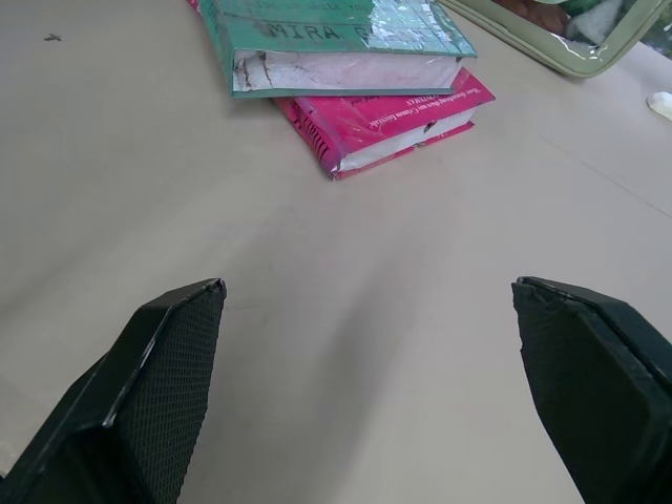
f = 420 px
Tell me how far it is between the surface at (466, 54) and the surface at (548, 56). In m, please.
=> 0.208 m
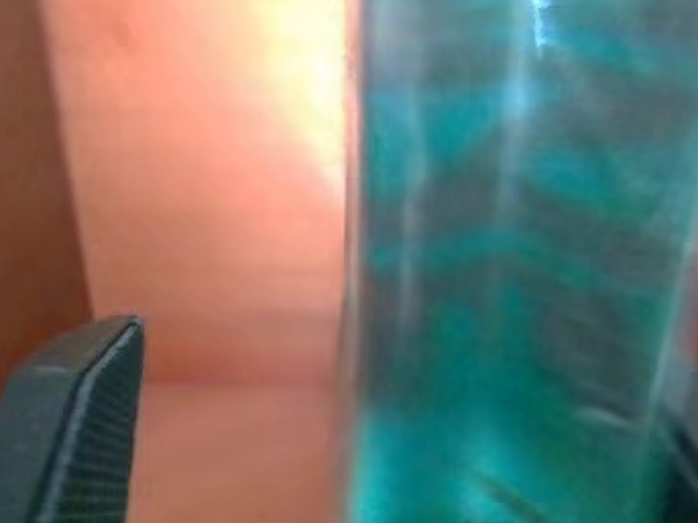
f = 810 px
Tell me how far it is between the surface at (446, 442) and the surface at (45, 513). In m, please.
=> 0.035 m
